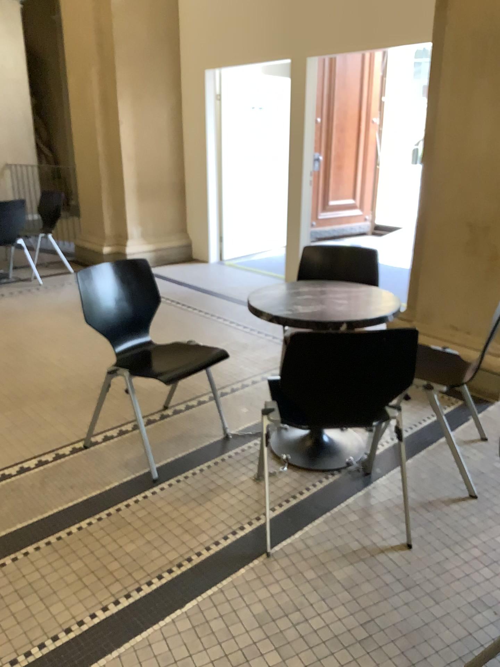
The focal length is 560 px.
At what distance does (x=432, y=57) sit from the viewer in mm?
3162

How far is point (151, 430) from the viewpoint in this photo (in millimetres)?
2727

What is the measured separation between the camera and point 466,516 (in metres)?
2.13

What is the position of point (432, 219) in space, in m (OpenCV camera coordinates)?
(1.05, -0.65, 3.24)

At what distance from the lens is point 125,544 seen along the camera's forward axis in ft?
6.51

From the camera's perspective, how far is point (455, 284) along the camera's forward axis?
3189mm

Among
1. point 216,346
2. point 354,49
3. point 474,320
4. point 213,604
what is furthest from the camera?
point 354,49

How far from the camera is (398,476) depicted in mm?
2322

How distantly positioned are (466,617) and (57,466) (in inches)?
66.8

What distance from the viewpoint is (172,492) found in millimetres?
2289

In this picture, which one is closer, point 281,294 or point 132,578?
point 132,578

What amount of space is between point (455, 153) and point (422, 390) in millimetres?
1299

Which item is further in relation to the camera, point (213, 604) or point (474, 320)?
point (474, 320)

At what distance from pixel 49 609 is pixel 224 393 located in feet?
5.12

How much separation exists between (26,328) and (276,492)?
2.70 m

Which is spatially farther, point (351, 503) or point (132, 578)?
point (351, 503)

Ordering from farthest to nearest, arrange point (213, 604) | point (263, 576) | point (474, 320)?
point (474, 320) → point (263, 576) → point (213, 604)

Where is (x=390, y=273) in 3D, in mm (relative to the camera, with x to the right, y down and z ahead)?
(830, -344, 3326)

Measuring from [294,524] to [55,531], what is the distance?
88 centimetres

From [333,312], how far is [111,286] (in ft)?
3.38

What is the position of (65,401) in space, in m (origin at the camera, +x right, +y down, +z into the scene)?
(-1.01, 0.38, 3.05)

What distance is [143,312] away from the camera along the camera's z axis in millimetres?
2707

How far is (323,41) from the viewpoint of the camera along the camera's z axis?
4.61 metres
